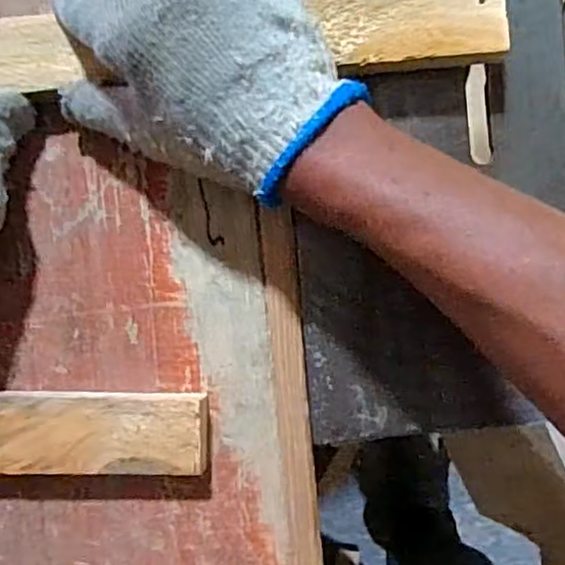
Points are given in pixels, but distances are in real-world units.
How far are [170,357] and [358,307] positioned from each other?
10.2 cm

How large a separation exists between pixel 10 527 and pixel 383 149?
0.27 meters

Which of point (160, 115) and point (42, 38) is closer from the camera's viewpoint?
point (160, 115)

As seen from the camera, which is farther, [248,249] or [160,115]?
[248,249]

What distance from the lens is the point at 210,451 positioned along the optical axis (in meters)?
0.34

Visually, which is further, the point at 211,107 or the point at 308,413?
the point at 308,413

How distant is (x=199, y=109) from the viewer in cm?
28.3

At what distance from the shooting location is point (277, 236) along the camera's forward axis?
34.1 cm

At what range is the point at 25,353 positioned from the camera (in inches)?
13.94

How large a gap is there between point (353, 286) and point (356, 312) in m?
0.01

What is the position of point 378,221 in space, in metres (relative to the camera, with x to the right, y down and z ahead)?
(0.039, -0.024, 0.262)

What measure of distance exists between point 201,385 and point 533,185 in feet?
0.67

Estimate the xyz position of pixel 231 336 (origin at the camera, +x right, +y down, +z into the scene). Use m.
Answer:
(-0.026, 0.028, 0.344)

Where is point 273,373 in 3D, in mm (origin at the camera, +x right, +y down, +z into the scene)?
(-4, 48, 342)

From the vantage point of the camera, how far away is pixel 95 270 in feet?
1.16

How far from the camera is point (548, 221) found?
0.791ft

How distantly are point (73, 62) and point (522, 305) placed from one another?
24.7 centimetres

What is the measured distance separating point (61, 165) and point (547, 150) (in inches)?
10.10

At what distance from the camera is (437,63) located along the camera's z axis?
12.90 inches

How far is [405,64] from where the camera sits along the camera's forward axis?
12.79 inches

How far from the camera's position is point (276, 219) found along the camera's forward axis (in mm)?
340
